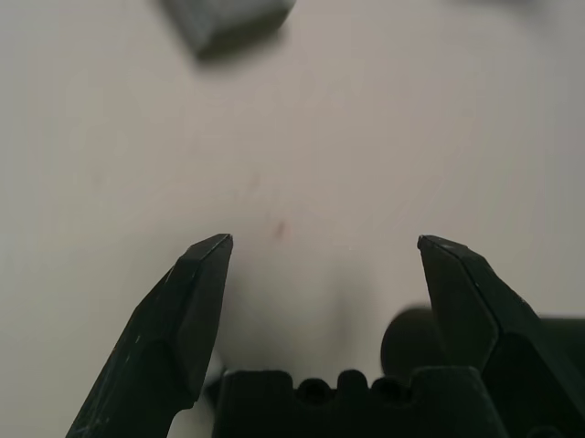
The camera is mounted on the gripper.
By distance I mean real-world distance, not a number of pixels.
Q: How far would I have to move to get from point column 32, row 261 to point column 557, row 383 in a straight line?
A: 6.7 in.
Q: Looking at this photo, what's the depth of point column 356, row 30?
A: 9.2 in.
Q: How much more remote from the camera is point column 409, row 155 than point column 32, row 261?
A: 3.9 in.
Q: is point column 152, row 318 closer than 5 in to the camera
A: Yes.
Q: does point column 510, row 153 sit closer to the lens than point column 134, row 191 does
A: No.
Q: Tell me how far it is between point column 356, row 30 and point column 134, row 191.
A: 6.8 in.
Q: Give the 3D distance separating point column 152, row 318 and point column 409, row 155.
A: 8.2 in.
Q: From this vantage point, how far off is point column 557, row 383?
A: 2.5 in.
